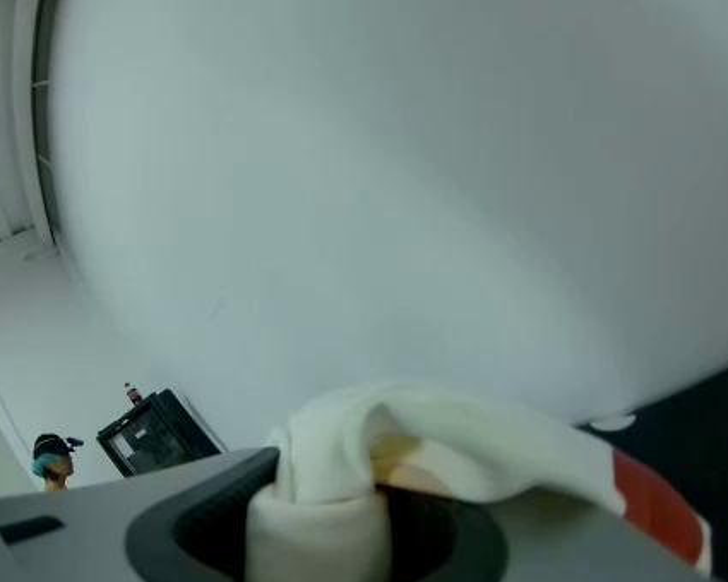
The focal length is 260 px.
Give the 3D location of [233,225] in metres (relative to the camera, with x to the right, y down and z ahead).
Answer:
(-0.149, -0.081, 0.276)

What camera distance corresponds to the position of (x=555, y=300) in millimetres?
172

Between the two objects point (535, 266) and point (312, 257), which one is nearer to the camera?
point (535, 266)

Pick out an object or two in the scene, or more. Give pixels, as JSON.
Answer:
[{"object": "white cloth", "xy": [451, 442]}]

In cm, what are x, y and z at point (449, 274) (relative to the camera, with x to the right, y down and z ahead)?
(6.6, -1.3, 20.2)

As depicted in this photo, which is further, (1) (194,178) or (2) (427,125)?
(1) (194,178)

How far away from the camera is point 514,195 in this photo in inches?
6.36

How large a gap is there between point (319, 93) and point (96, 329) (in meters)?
1.661

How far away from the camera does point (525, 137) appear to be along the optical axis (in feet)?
0.475

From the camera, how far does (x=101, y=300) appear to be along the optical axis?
0.941m

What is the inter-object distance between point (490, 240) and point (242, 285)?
0.279m

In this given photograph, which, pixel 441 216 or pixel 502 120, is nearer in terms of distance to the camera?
pixel 502 120

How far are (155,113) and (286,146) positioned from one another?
0.818 ft

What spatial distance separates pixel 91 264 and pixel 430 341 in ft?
4.291

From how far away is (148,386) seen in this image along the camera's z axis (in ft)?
3.306

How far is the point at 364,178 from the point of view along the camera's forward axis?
7.87 inches

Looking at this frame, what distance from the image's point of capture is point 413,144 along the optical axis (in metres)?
0.175

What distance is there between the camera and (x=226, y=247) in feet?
0.973
